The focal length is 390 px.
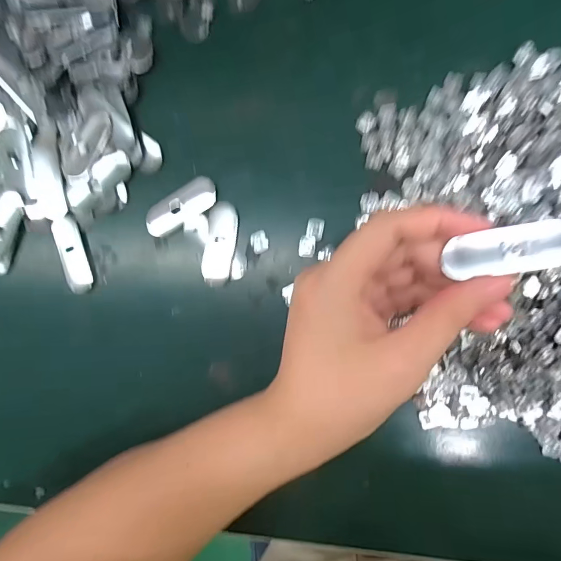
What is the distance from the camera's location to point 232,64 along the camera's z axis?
10.07 inches

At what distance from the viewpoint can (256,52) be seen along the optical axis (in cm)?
25.3

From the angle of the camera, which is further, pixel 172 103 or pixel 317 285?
pixel 172 103

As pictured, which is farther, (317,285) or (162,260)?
(162,260)

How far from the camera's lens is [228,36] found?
10.07 inches

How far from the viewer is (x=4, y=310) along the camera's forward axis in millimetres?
277

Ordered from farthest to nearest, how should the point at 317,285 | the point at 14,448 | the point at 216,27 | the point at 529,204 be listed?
the point at 14,448, the point at 216,27, the point at 529,204, the point at 317,285

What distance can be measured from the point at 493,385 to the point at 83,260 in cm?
27.2

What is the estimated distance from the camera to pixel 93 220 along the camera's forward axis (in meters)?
0.267

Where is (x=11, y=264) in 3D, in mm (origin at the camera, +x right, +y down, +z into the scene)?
(-189, -11, 273)

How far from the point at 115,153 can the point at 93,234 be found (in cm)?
5.7

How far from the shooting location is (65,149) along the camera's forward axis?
262 millimetres

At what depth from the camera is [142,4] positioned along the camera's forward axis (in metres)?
0.258

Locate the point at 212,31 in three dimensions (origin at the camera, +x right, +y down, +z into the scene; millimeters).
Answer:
(-44, -164, 256)

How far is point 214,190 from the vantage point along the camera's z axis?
253mm

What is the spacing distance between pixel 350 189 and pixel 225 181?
81 mm

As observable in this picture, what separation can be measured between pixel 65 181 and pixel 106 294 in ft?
0.265

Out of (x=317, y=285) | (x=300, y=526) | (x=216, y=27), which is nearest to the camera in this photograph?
(x=317, y=285)

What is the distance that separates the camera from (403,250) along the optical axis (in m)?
0.171

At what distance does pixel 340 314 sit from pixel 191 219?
138 millimetres

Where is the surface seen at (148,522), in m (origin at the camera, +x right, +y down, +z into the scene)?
(-0.069, 0.127, 0.204)

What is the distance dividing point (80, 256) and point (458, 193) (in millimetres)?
248

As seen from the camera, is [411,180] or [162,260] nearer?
[411,180]
